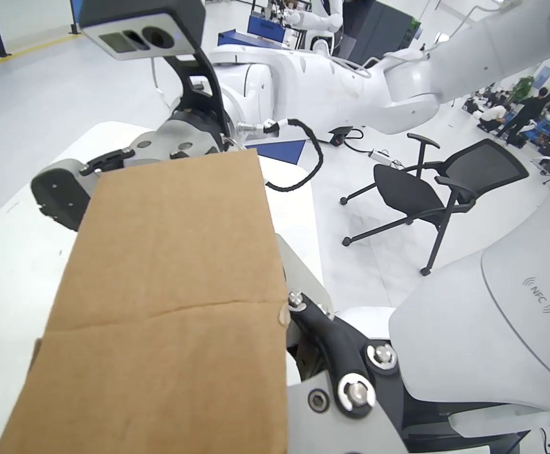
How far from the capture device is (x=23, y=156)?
136.0cm

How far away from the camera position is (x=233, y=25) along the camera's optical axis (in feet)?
15.810

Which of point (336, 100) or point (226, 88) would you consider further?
point (336, 100)

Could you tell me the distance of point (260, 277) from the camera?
0.237 ft

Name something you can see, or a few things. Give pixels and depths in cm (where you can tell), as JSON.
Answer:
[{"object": "carton", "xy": [171, 267], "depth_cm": 7.2}, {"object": "black office chair", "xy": [431, 185]}]

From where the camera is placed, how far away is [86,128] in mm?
1720

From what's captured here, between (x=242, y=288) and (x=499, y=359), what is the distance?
13.03 inches

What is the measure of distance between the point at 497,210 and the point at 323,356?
3.669 meters

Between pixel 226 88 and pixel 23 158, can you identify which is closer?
pixel 226 88

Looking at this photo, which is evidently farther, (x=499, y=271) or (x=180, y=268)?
(x=499, y=271)

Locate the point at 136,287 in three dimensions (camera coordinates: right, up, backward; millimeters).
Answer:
(-42, -18, -67)

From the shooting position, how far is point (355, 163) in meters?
2.423

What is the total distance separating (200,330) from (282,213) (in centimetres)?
49.2

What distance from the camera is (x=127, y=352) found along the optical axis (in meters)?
0.055

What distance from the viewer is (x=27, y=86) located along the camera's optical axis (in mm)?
1896

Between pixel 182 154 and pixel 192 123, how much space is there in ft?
0.153

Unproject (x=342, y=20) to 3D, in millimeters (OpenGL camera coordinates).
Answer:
(526, 1614, -1805)

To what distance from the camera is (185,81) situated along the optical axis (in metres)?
0.198
